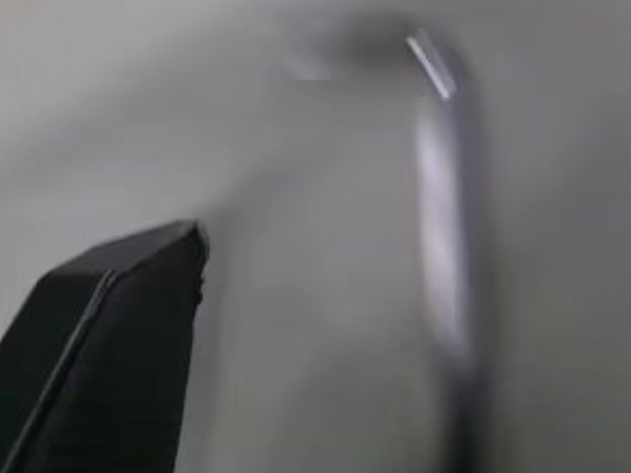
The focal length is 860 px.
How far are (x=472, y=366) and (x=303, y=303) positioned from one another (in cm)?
2.1

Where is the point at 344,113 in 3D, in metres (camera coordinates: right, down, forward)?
(0.004, -0.016, 0.112)

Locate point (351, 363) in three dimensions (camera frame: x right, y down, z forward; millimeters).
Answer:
(4, 15, 99)

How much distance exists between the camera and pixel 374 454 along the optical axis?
3.69 inches

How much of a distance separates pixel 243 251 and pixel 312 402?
0.070ft

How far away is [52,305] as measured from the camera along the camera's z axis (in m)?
0.076

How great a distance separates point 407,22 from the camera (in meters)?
0.115

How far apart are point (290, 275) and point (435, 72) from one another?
0.033 m

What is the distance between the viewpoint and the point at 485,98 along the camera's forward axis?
0.109 m

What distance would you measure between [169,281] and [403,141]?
0.125 ft

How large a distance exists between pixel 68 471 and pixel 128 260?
0.076 feet

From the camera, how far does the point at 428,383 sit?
97mm

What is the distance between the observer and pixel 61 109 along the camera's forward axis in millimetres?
121

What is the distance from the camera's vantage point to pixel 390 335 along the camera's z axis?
0.100 meters

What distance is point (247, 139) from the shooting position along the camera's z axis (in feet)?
0.371

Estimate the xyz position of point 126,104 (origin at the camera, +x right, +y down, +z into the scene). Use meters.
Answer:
(-0.026, -0.018, 0.119)

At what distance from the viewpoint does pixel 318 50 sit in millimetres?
116
